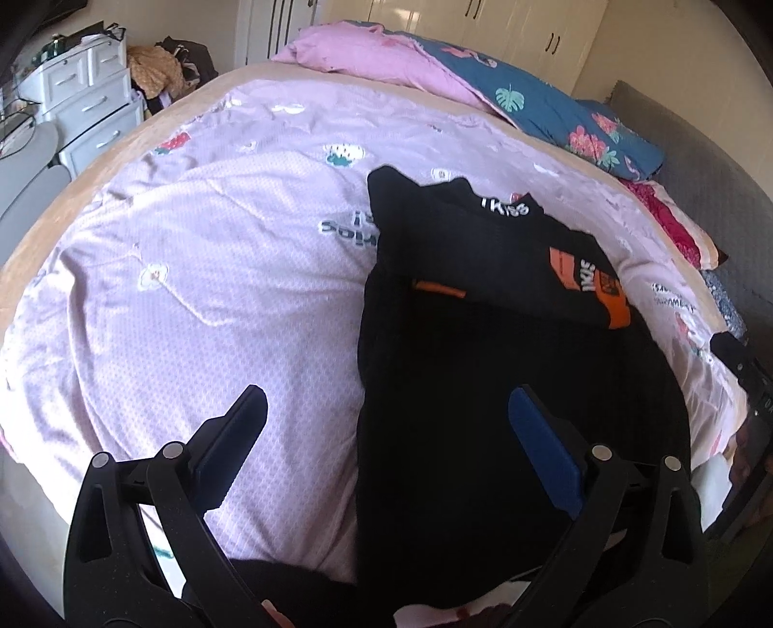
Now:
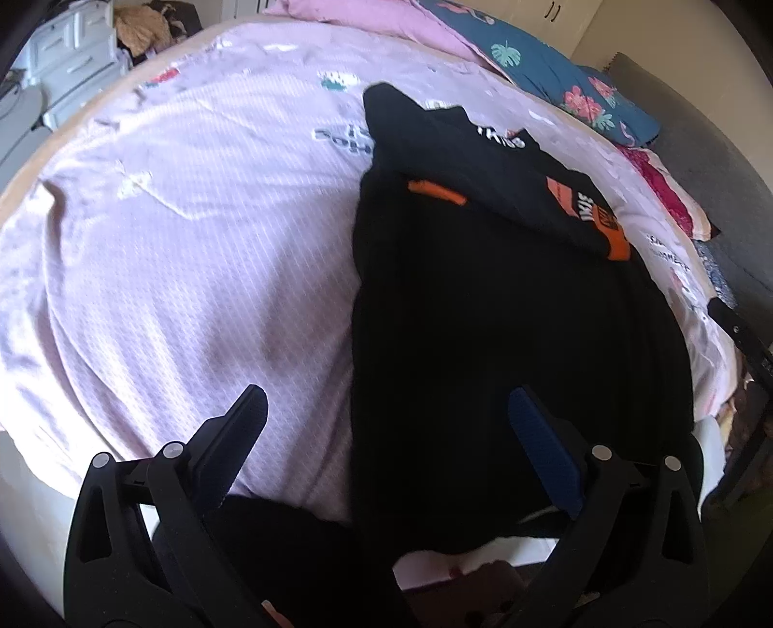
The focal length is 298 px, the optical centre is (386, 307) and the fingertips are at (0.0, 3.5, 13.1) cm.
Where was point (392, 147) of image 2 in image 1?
[395, 242]
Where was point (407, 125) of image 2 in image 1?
[411, 214]
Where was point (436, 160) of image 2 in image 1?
[439, 253]
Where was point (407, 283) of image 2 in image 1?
[405, 398]
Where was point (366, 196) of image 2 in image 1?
[370, 304]
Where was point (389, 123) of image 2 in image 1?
[392, 214]
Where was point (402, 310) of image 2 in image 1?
[400, 424]
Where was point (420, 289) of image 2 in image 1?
[417, 402]
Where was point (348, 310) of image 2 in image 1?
[354, 422]
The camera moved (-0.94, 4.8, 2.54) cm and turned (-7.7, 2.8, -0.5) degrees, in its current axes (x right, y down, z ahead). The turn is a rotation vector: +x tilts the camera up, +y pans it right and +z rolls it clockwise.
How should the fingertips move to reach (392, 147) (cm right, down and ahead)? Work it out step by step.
In image 1: (395, 242)
Lens distortion: too large to triangulate
Estimated depth: about 25.0 cm
Right of the camera: about 0.6 cm
Down from the camera: about -14.9 cm
From the fingertips = (right, down, depth) - fingertips = (0.6, -14.9, 25.0) - (0.0, 3.5, 13.1) = (0.6, -18.4, 11.9) cm
Between the fingers? no
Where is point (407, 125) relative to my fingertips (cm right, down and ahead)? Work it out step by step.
In image 1: (411, 214)
Lens distortion: too large to triangulate
Estimated depth: about 26.5 cm
Right of the camera: about 2.3 cm
Down from the camera: about -18.7 cm
From the fingertips = (right, down, depth) - fingertips = (2.3, -18.7, 26.5) - (0.0, 3.5, 13.1) = (2.3, -22.2, 13.4) cm
Between the fingers? no
